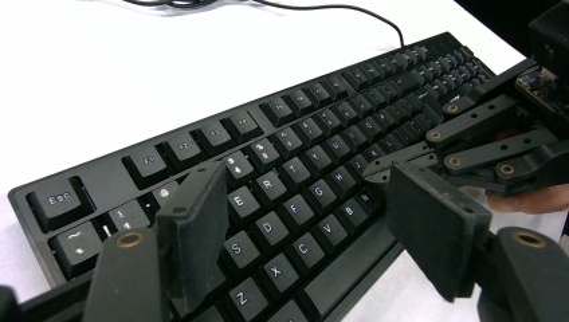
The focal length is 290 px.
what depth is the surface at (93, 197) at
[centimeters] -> 12.7 centimeters
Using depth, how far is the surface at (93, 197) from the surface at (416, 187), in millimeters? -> 130 millimeters
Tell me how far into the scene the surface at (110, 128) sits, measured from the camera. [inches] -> 6.6 inches
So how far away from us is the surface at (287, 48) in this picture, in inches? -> 10.3 inches
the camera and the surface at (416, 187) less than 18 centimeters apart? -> Yes
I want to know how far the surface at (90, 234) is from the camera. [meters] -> 0.118 meters
